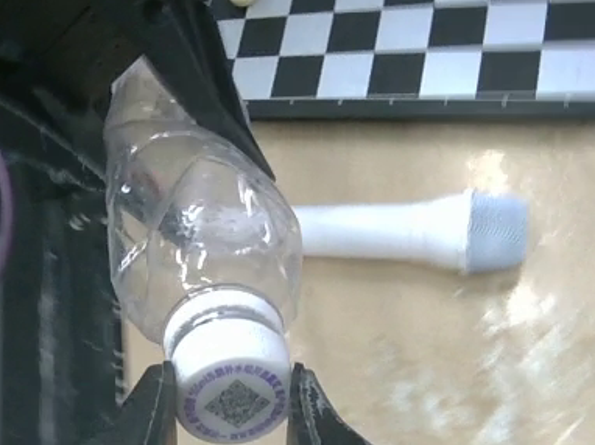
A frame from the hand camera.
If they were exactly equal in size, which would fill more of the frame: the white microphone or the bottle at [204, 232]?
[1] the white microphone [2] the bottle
2
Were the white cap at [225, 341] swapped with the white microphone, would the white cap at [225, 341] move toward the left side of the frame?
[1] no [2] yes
1
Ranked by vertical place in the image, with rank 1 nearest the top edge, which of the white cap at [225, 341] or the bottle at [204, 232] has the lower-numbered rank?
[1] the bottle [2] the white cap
1
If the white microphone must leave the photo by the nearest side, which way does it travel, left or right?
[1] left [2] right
2
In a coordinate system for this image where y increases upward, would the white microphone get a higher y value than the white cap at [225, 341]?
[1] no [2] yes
2
